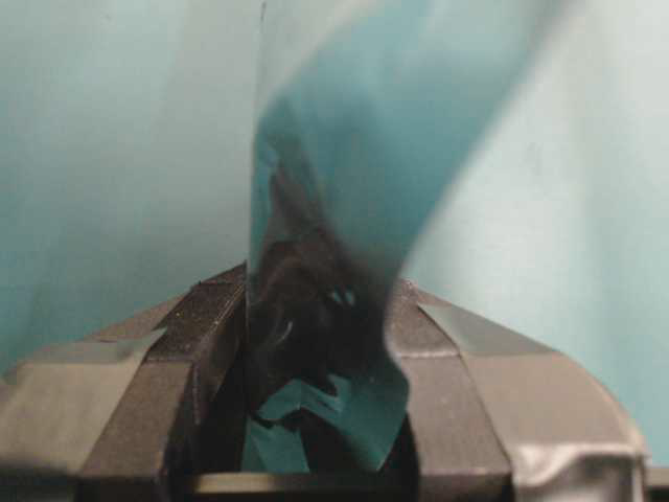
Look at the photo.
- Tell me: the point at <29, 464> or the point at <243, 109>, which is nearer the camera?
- the point at <29, 464>
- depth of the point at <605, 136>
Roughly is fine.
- 8 in
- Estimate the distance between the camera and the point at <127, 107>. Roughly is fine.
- 7 in
